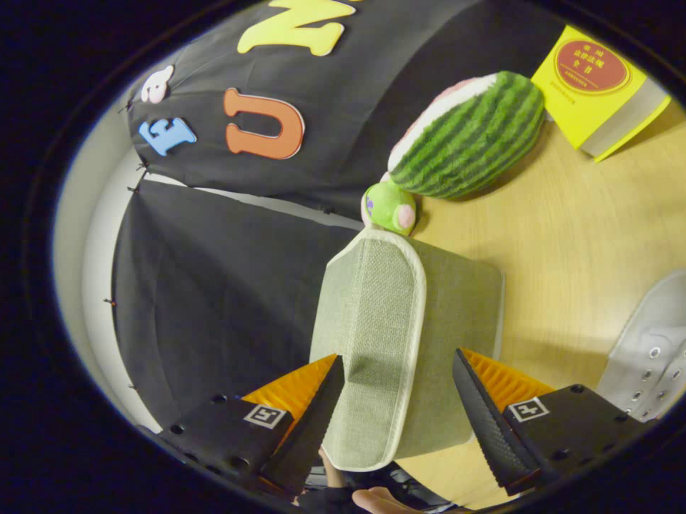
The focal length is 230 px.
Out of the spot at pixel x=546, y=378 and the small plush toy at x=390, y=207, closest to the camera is the spot at pixel x=546, y=378.
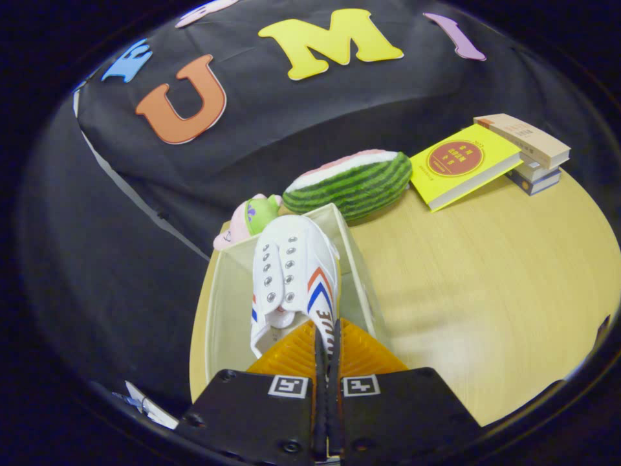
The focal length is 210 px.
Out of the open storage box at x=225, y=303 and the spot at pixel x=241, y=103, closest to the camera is the open storage box at x=225, y=303.
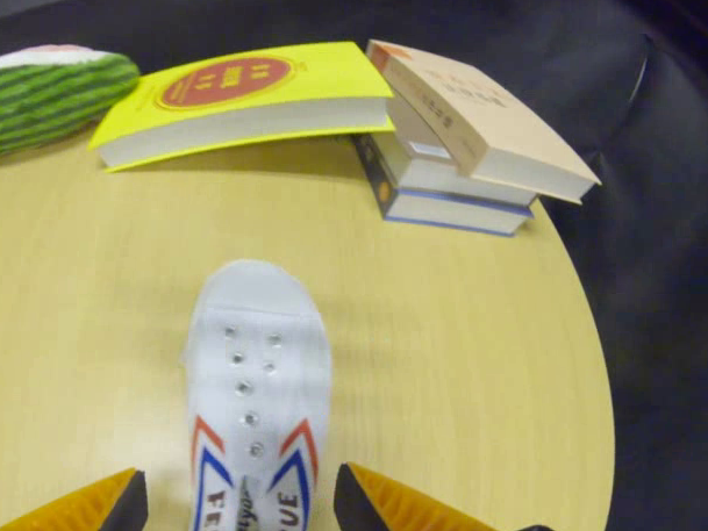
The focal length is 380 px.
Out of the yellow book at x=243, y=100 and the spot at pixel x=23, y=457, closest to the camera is the spot at pixel x=23, y=457.
